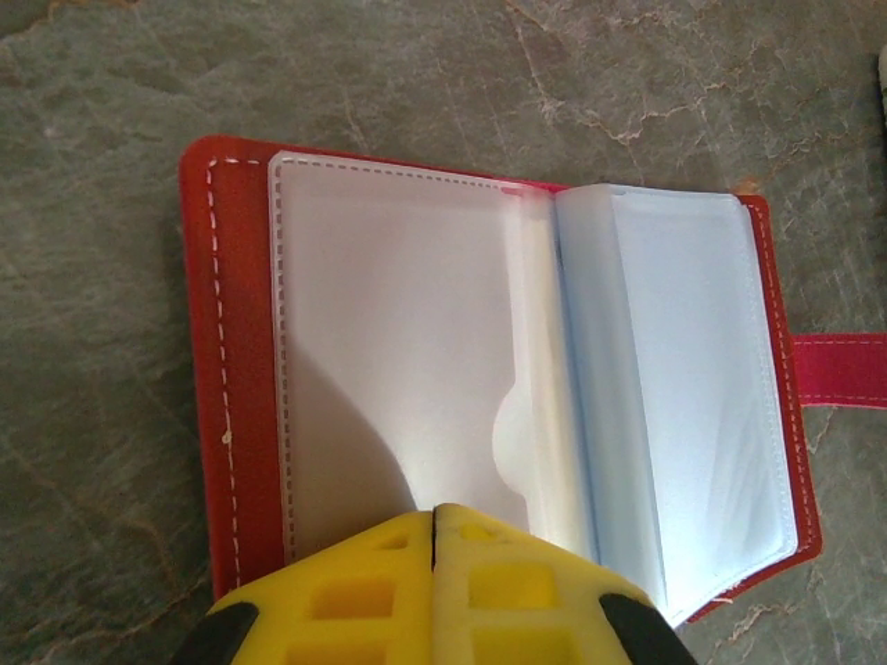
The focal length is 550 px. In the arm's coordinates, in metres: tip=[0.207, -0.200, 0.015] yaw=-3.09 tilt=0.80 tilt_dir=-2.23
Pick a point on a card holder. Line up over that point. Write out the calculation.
Card holder: pixel (234, 359)
Spot straight below the gripper: (423, 528)
Gap right in the picture ≈ -0.036 m
Gap up in the picture ≈ 0.029 m
Picture right, in the arm's axes = (cos(yaw), sin(yaw)) = (cos(-3.09), sin(-3.09)) = (-0.999, -0.052)
Picture up, in the arm's axes = (-sin(yaw), cos(yaw)) = (0.052, -0.999)
Move = gap right × picture right + gap up × picture up = -0.036 × (-0.999, -0.052) + 0.029 × (0.052, -0.999) = (0.037, -0.027) m
Target = tip + move = (0.207, -0.200) + (0.037, -0.027) = (0.244, -0.227) m
Distance to move = √(0.037² + (-0.027)²) = 0.046 m
Already lined up (within 0.02 m)? 0.046 ≥ 0.02, so no
